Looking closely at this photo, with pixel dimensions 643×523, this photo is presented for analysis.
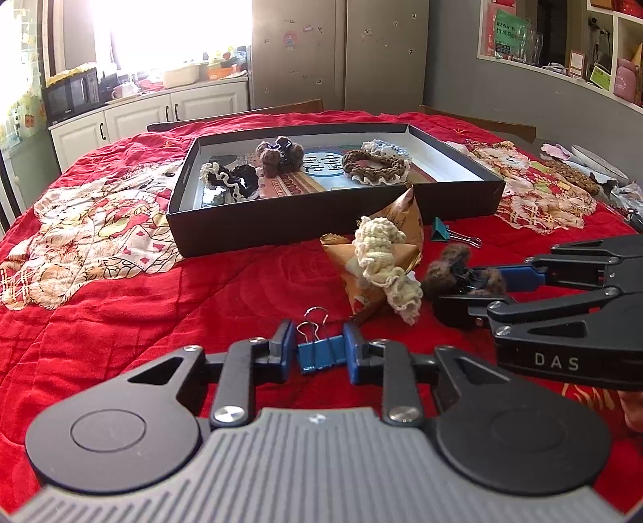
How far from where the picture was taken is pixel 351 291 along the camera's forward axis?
0.580 feet

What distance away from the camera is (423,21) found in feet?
3.795

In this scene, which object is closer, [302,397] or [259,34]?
[302,397]

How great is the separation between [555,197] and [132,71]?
231.0 centimetres

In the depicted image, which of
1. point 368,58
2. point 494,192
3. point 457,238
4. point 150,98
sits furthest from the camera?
point 150,98

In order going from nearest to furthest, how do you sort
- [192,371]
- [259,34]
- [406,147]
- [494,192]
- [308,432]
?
[308,432] → [192,371] → [494,192] → [406,147] → [259,34]

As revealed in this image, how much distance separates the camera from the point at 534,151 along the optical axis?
2.038 feet

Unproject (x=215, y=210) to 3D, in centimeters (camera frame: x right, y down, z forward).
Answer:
(-7.5, -3.3, 20.7)

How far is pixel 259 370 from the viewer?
100 mm

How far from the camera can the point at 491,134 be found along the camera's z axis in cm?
56.7

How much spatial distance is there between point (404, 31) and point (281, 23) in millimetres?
636

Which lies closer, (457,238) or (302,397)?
(302,397)

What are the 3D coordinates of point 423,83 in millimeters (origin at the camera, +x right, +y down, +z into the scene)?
(583, -950, 1388)

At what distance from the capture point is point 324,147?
40.7 centimetres

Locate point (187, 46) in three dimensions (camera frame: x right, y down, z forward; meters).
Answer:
(-0.926, -1.474, 1.573)

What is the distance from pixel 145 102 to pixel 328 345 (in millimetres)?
1870

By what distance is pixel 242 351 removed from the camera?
0.094m

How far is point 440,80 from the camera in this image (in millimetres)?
1338

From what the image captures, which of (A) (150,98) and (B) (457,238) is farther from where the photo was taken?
(A) (150,98)

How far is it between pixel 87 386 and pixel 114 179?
34.5cm

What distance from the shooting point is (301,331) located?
0.567ft

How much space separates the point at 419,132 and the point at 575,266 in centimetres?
33.2

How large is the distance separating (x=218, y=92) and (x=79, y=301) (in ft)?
5.519
